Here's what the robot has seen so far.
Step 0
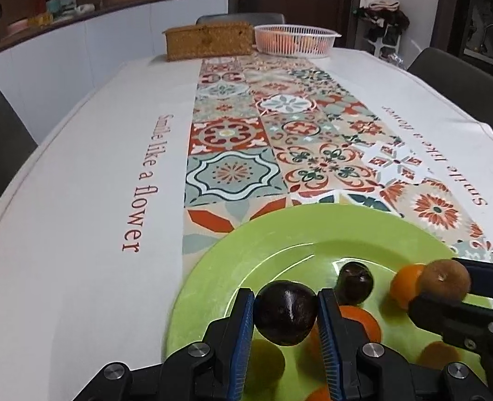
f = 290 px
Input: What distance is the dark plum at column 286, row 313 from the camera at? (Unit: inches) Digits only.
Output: 4.1
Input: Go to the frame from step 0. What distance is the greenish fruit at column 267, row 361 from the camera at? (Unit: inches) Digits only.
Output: 5.5
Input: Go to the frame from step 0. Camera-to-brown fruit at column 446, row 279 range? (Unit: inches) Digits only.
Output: 4.0
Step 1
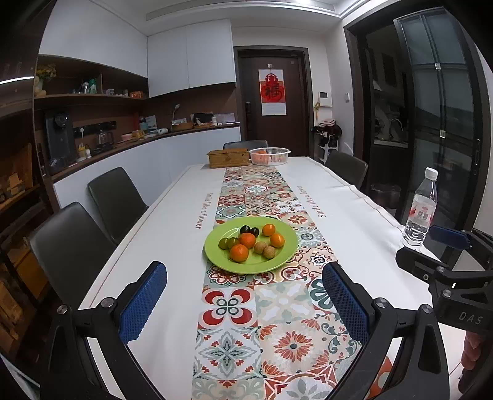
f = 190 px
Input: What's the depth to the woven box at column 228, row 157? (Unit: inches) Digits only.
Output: 45.5
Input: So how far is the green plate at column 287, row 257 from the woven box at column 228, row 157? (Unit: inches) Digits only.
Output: 35.5
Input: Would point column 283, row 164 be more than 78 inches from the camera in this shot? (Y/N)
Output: N
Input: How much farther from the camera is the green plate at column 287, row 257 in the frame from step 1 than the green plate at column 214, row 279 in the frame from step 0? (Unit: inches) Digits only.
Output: 7.9
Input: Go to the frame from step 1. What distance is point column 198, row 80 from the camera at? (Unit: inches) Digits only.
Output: 66.2
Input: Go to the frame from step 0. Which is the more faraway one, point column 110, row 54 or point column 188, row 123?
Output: point column 110, row 54
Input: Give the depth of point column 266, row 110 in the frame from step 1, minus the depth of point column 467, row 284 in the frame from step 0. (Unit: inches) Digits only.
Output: 86.1
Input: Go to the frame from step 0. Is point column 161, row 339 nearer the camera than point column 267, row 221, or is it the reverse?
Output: point column 161, row 339
